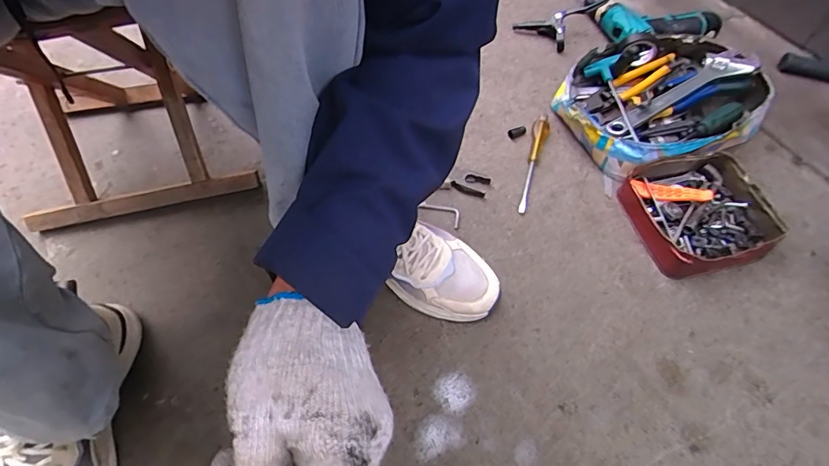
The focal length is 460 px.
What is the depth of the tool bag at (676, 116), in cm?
73.7
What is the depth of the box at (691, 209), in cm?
62.8
